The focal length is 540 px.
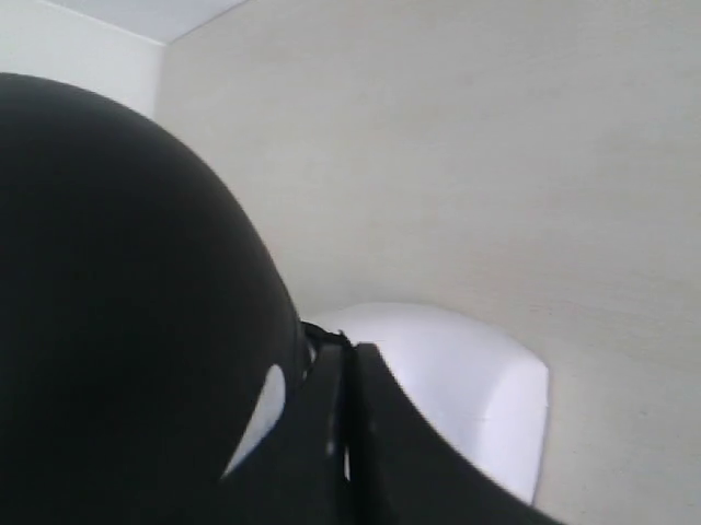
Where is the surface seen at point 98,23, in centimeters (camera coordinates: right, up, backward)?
(-43.2, 37.6, -93.9)

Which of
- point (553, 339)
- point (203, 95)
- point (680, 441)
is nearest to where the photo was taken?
point (680, 441)

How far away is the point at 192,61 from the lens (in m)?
0.982

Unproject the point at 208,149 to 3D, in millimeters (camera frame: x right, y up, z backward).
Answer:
(-225, 148, -866)

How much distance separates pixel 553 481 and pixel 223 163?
628 millimetres

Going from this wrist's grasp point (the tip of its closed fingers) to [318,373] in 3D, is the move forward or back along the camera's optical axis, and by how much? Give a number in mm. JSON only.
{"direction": "back", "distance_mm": 20}

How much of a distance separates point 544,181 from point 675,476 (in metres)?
0.191

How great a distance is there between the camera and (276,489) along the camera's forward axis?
0.215 ft

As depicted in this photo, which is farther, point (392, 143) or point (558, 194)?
point (392, 143)

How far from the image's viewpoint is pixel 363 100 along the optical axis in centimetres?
55.4

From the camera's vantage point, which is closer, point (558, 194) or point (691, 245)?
point (691, 245)

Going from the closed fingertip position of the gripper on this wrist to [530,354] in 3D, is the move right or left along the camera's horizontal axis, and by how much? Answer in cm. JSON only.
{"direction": "right", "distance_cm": 11.0}

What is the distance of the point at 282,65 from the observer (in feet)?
2.312

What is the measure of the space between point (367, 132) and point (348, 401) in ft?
1.530

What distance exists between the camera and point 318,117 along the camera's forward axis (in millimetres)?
618

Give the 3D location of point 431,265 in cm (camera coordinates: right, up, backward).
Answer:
(6.8, -2.0, -44.4)

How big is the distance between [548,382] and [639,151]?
0.153 m

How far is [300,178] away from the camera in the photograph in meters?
0.629

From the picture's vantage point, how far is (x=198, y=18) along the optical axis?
873mm

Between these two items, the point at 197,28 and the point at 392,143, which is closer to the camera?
the point at 392,143

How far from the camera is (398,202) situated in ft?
1.604

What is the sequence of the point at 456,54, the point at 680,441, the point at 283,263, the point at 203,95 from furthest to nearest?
the point at 203,95 > the point at 283,263 > the point at 456,54 > the point at 680,441

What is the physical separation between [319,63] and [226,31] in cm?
32.0

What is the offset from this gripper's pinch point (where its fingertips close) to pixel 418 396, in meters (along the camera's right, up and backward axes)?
(0.041, -0.058, -0.193)

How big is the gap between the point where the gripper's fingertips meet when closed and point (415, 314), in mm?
247

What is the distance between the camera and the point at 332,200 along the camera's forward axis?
1.879ft

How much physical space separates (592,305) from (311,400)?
0.290m
